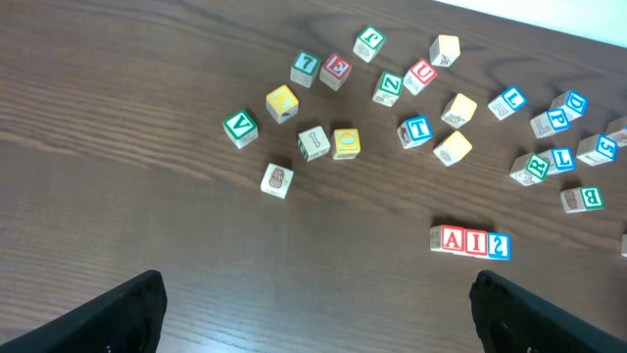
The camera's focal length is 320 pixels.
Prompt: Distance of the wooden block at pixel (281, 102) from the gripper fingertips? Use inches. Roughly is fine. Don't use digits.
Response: Thirteen inches

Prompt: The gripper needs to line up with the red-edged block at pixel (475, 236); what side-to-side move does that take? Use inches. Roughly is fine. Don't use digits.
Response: Right by eight inches

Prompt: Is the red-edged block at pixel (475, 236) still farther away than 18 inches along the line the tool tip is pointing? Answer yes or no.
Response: No

